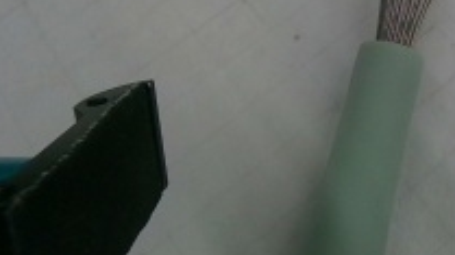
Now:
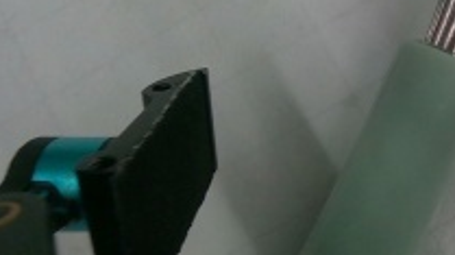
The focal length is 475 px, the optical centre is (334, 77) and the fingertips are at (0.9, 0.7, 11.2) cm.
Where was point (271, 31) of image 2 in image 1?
[271, 72]
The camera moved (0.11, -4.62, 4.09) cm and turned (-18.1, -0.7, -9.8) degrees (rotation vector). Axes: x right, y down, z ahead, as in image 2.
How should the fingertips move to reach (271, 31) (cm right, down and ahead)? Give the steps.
In image 1: (271, 72)
Lens distortion: small
Corrected for the turn = (271, 72) rotated by (18.1, 0.7, 9.8) degrees = (289, -94)
Parallax in y = -94 − 31 = -125 px
Pixels from centre = -94 − 77 = -171 px
Depth = (focal length × move down − pixels from centre × move ahead) / parallax = (475 × (-4.62) − (-171) × 4.09) / (-125) = (-2194.5 − (-699.39)) / (-125) = -1495.11 / (-125) = 12.0 cm
Right of the camera = (x − centre x) × depth / focal length = (271 − 334) × 12.0 / 475 = -1.6 cm
Down from the camera = (y − centre y) × depth / focal length = (31 − 77) × 12.0 / 475 = -1.2 cm
Offset = (right, down, depth) − fingertips = (-1.6, -1.2, 12.0) − (0.9, 0.7, 11.2) = (-2.5, -1.9, 0.8) cm
Is that point where the fingertips would close? maybe
